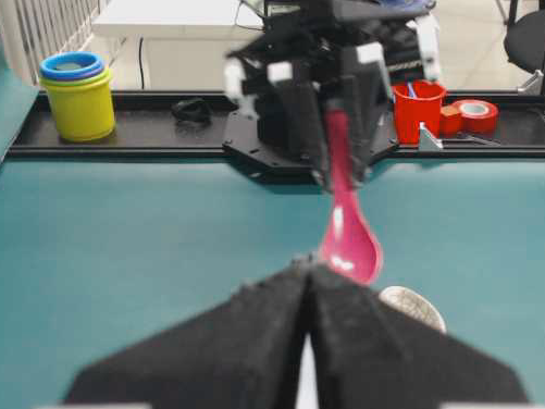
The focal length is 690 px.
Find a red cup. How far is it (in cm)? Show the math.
Pixel: (418, 108)
Edges: (394, 114), (439, 112)
Size in the image = sqrt((439 - 394)^2 + (114 - 112)^2) = 45 px
True size ≈ 5.6 cm
Distance = focal length * true size / size in the image = 690 * 5.6 / 45 = 85.9 cm
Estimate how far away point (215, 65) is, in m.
1.42
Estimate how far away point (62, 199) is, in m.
0.76
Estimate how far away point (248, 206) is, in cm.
74.7
